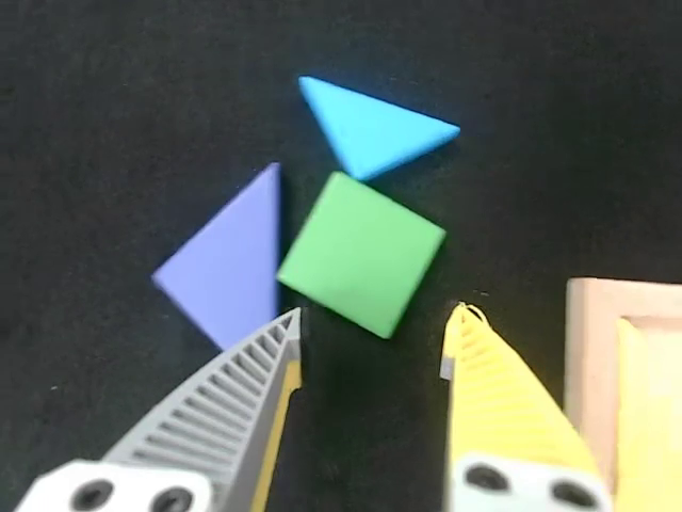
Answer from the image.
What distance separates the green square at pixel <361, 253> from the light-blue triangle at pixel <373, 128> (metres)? Roughly 0.035 metres
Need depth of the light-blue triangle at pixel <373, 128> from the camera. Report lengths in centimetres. Roughly 13.6 centimetres
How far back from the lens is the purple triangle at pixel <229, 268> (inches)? Roughly 5.2 inches
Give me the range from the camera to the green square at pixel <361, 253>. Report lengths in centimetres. Roughly 13.2 centimetres
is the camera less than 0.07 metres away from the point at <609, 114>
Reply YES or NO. NO
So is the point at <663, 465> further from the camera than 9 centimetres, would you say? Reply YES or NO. YES
